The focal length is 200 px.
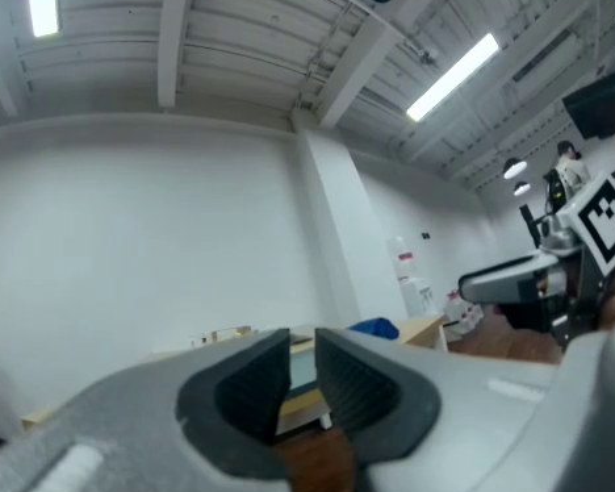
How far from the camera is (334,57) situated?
1484mm

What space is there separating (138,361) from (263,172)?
67.16 inches

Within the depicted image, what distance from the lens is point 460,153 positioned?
3.268m

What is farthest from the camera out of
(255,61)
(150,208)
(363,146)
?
(363,146)

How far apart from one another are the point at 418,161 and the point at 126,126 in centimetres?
434.5

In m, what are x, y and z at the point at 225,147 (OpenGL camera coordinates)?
(-0.751, 0.903, -1.588)

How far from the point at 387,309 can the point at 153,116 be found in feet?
8.499

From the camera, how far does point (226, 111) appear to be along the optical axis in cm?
162.5

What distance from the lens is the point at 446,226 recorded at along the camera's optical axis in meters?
2.958

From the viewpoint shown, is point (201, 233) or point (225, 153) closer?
point (201, 233)

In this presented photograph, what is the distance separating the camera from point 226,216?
139.7 cm

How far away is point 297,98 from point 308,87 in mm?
171

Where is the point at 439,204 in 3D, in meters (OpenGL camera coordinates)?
(2.345, 0.699, -3.115)

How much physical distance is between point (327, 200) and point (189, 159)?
1221 millimetres

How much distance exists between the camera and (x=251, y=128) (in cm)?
174.8

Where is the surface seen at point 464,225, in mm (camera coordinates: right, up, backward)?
(3126, 358, -3371)

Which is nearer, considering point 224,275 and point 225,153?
point 224,275

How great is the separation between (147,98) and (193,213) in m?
1.387

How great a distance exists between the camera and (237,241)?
1.374 meters

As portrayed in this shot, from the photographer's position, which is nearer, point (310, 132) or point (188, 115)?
point (188, 115)

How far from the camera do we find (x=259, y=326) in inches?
48.88

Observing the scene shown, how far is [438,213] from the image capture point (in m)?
2.967

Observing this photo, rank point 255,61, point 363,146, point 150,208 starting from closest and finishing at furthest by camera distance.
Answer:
point 150,208, point 255,61, point 363,146
